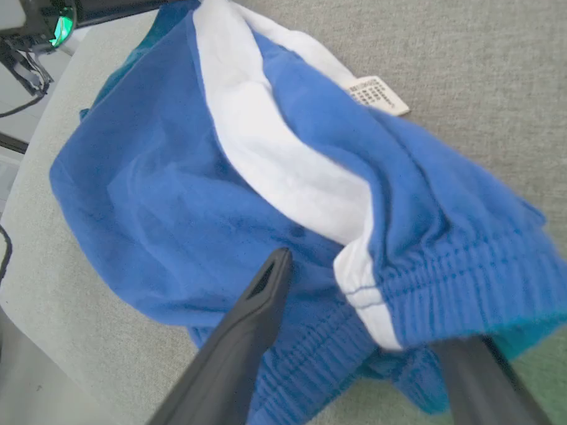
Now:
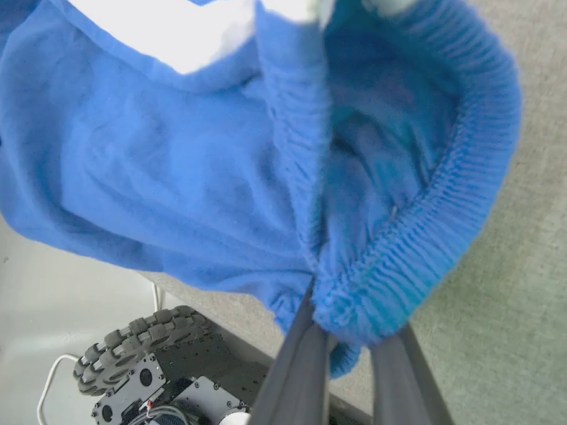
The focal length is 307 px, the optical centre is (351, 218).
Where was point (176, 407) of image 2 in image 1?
out of view
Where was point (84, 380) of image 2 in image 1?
out of view
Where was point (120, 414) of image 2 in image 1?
out of view
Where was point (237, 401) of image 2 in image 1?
out of view
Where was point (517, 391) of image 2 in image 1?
out of view
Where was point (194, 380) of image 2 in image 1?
out of view
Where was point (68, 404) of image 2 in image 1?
out of view
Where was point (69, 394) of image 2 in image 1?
out of view
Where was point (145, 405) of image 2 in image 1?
out of view
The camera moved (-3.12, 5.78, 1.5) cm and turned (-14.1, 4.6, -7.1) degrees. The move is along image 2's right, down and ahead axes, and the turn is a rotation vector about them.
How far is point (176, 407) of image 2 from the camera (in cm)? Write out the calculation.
In image 1: out of view, so can't triangulate
Depth by eye ≈ 39.4 cm
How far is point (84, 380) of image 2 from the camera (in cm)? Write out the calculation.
In image 1: out of view, so can't triangulate
Depth by eye ≈ 41.1 cm
